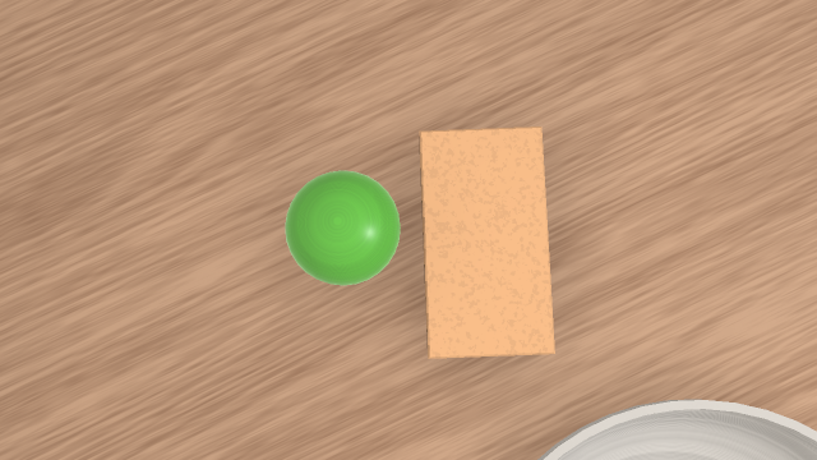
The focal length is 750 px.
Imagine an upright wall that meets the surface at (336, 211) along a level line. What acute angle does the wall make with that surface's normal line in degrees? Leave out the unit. 9
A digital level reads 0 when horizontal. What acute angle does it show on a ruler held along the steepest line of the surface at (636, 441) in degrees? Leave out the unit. 42
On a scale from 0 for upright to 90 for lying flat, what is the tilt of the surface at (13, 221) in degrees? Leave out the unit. 90
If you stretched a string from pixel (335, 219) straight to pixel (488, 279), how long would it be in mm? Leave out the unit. 72
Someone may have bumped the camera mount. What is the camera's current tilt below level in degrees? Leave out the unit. 83
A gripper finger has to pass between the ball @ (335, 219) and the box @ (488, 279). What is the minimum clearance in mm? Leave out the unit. 10
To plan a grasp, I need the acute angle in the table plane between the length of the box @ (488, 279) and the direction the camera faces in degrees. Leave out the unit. 2
